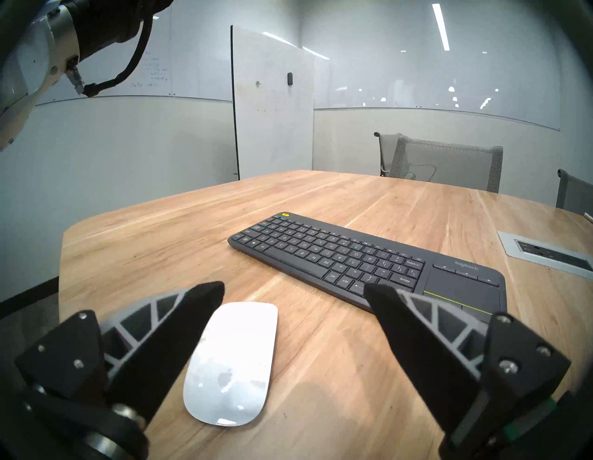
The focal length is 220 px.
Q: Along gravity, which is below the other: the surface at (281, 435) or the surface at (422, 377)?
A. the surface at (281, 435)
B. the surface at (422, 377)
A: A.
